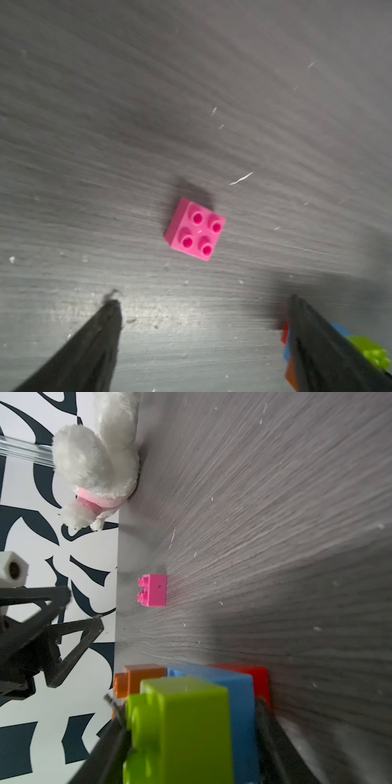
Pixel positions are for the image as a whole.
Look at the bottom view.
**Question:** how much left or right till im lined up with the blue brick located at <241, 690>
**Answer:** 1.3 cm right to line up with the blue brick located at <241, 690>.

